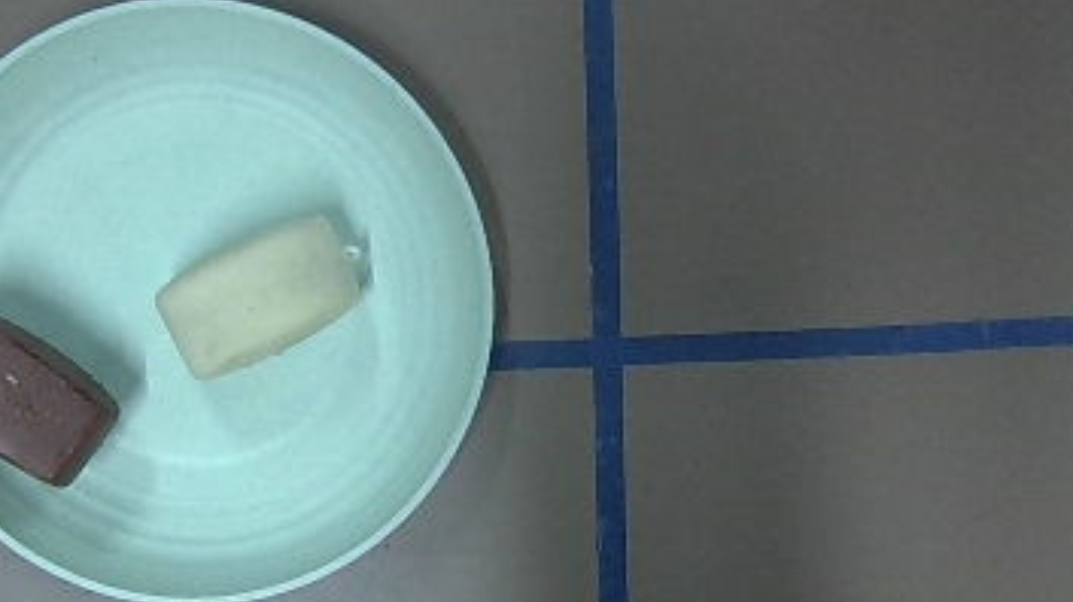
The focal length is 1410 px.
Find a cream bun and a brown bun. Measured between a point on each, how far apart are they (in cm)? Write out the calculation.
Cream bun: at (253, 296), depth ≈ 44.7 cm
Brown bun: at (13, 390), depth ≈ 44.5 cm
Difference across the image ≈ 8.1 cm
Depth difference = 44.7 - 44.5 = 0.2 cm
Straight-line distance = sqrt(difference across the image^2 + depth difference^2) = sqrt(8.1^2 + 0.2^2) = 8.1 cm
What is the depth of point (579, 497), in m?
0.49
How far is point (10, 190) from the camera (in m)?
0.48
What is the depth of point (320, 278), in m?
0.46
